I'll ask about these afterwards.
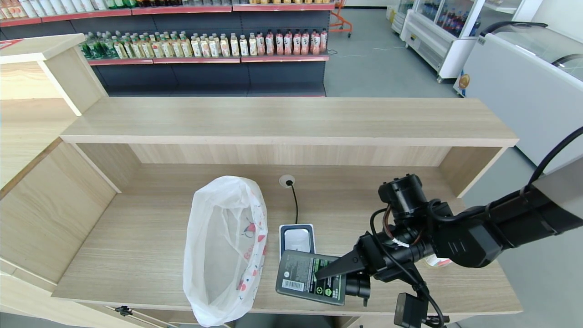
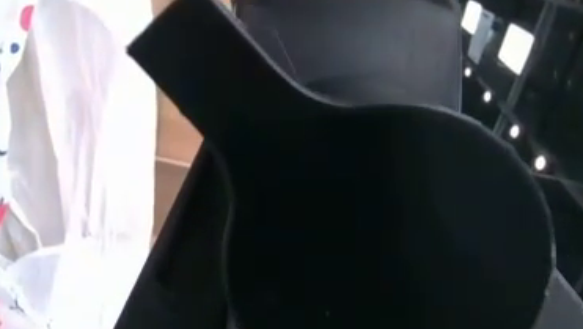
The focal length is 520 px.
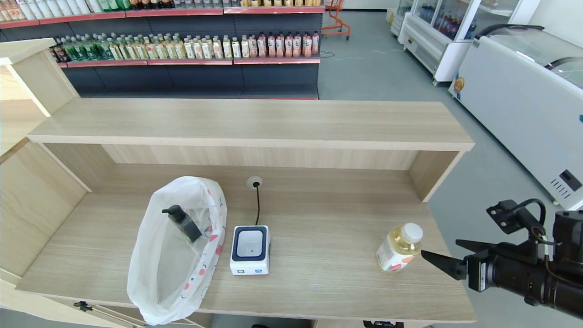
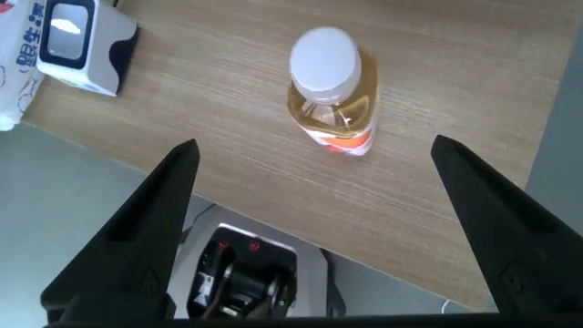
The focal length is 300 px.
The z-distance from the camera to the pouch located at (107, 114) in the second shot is 0.42 metres.
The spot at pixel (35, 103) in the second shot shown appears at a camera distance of 0.42 metres.
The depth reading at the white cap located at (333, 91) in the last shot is 0.17 metres.
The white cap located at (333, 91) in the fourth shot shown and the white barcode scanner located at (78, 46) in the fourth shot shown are 0.35 metres apart.
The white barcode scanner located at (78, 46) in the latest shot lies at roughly 0.36 metres from the camera.
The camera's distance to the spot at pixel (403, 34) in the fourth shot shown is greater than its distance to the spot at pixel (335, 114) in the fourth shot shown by 0.13 metres.
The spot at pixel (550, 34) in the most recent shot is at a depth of 0.30 metres.
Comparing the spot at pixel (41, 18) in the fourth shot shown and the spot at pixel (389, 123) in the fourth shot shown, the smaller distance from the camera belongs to the spot at pixel (389, 123) in the fourth shot shown.
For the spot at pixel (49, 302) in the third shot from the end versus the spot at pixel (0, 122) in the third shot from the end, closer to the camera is the spot at pixel (0, 122) in the third shot from the end.
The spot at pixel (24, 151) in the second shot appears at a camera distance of 0.42 metres.
